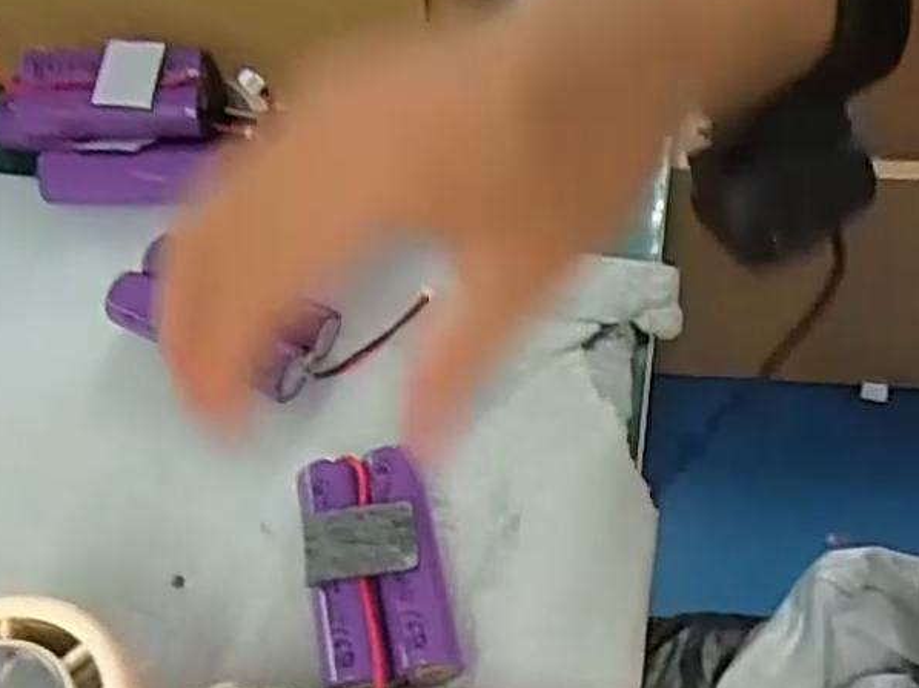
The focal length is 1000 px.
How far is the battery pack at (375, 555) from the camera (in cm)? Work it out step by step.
Edge pixels: (371, 451), (415, 687)
Actual size ~ 6.6 cm
Apparent size = sqrt((415 - 371)**2 + (687 - 451)**2) = 240 px
Depth = focal length * actual size / apparent size = 1000 * 6.6 / 240 = 27.5 cm
